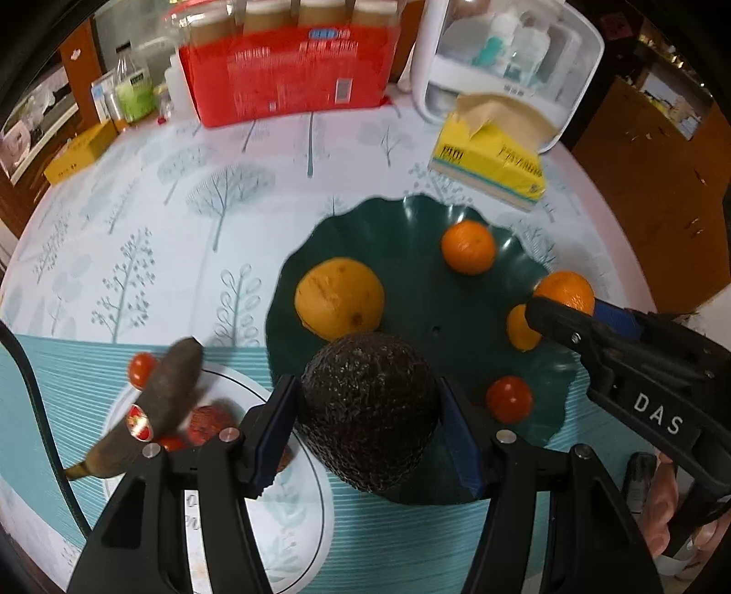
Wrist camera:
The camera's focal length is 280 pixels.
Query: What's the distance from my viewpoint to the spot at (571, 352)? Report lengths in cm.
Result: Close to 18.4 cm.
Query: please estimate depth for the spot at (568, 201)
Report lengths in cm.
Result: Roughly 31.6 cm from the viewpoint.
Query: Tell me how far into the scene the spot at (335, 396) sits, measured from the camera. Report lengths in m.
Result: The depth is 0.091 m.
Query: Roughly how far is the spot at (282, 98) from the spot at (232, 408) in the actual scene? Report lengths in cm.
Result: My estimate is 37.5 cm.
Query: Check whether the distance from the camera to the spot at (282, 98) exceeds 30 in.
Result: No
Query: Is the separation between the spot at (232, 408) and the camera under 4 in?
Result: No
